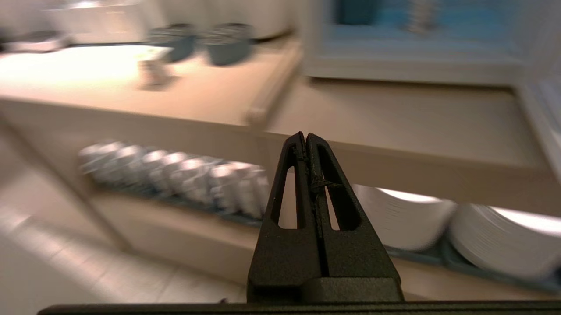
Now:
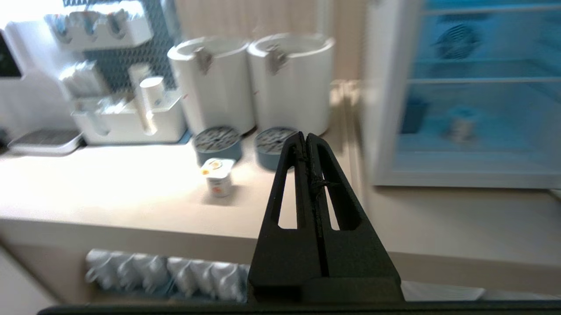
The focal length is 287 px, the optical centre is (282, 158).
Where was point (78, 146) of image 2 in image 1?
[64, 46]
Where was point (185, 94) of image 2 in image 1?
out of view
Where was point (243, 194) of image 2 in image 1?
[176, 82]
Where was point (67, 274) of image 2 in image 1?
[63, 163]
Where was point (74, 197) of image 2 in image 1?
[38, 81]
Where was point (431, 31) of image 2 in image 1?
out of view
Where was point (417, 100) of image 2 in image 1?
out of view
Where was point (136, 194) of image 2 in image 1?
[86, 80]
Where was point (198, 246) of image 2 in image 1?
[126, 126]
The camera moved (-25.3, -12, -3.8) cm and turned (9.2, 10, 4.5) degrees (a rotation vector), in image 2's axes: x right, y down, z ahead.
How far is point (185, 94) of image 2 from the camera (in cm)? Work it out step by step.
Same point in image 1: out of view, so can't triangulate
Depth by eye ≈ 71.9 cm
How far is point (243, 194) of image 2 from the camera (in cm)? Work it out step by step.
Same point in image 1: (176, 82)
Lens distortion: small
Without the rotation = (176, 82) rotated by (-9.2, -10, -4.5) degrees = (114, 136)
Shift in x = 114 - 243 = -129 px
Pixels from centre = 114 - 282 = -168 px
Depth = (focal length * move right - pixels from centre * move ahead) / shift = (287 * (-25.3) - (-168) * (-3.8)) / (-129) = (-7261.1 - 638.4) / (-129) = -7899.5 / (-129) = 61.2 cm
